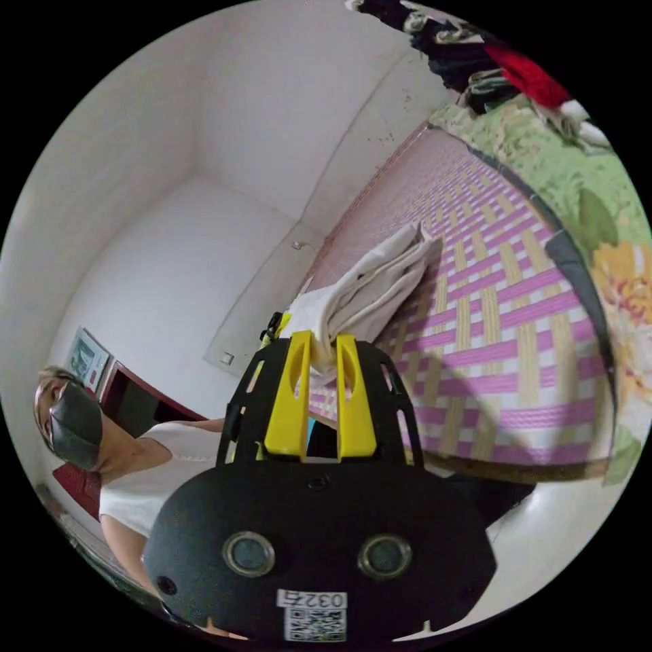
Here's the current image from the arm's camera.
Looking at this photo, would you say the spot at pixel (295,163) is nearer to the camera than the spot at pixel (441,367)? nope
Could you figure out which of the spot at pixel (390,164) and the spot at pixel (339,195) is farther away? the spot at pixel (339,195)
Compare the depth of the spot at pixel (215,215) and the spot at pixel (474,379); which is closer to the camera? the spot at pixel (474,379)
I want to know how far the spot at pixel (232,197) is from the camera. 1.97 meters
